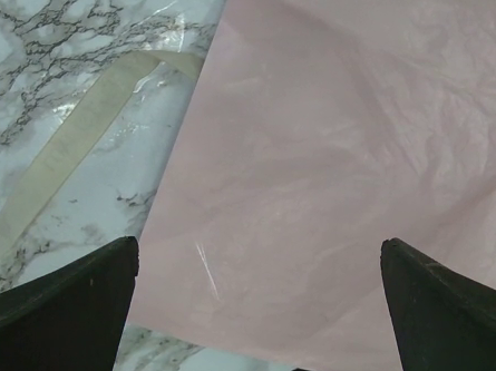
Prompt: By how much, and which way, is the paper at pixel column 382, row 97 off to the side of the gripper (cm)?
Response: 8.8 cm to the right

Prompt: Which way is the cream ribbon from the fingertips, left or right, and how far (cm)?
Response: 12.8 cm to the left

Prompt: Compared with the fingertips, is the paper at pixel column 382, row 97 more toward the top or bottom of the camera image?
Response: top

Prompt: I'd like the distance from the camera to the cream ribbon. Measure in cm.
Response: 30.7 cm

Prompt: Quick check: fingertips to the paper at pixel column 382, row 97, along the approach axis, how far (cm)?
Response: 18.8 cm

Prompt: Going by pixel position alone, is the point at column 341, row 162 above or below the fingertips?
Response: above

